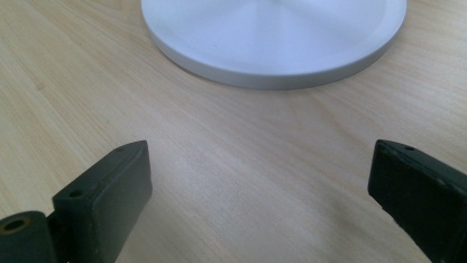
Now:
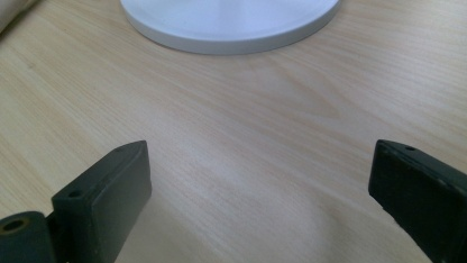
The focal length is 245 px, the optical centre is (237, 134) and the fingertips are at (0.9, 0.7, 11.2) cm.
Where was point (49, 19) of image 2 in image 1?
[63, 28]
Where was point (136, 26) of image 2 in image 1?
[159, 45]
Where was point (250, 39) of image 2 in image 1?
[291, 75]
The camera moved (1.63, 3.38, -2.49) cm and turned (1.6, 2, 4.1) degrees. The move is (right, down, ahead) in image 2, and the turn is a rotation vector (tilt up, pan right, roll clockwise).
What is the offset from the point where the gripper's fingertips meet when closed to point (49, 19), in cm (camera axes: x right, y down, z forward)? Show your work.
In image 1: (63, 28)
Lens distortion: small
With the camera's turn undone = (63, 28) rotated by (-1.6, -2, -4.1) degrees = (45, 46)
Disparity in y = 46 − 19 = 27 px
Pixels from centre = 46 − 134 = -88 px
Depth = (focal length × move down − pixels from centre × move ahead) ÷ disparity = (245 × 3.38 − (-88) × (-2.49)) ÷ 27 = (828.1 − 219.12) ÷ 27 = 608.98 ÷ 27 = 22.6 cm
Right of the camera ≈ -17.6 cm
Down from the camera ≈ -10.8 cm
From the fingertips = (right, down, depth) − fingertips = (-17.6, -10.8, 22.6) − (0.9, 0.7, 11.2) = (-18.5, -11.5, 11.4) cm
Between the fingers? no
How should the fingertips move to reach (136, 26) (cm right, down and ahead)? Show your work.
In image 1: (159, 45)
Lens distortion: small
With the camera's turn undone = (159, 45) rotated by (-1.6, -2, -4.1) degrees = (144, 58)
Disparity in y = 58 − 26 = 32 px
Pixels from centre = 58 − 134 = -76 px
Depth = (focal length × move down − pixels from centre × move ahead) ÷ disparity = (245 × 3.38 − (-76) × (-2.49)) ÷ 32 = (828.1 − 189.24) ÷ 32 = 638.86 ÷ 32 = 20.0 cm
Right of the camera = (x − centre x) × depth ÷ focal length = (136 − 237) × 20.0 ÷ 245 = -8.2 cm
Down from the camera = (y − centre y) × depth ÷ focal length = (26 − 134) × 20.0 ÷ 245 = -8.8 cm
From the fingertips = (right, down, depth) − fingertips = (-8.2, -8.8, 20.0) − (0.9, 0.7, 11.2) = (-9.1, -9.5, 8.8) cm
Between the fingers? no
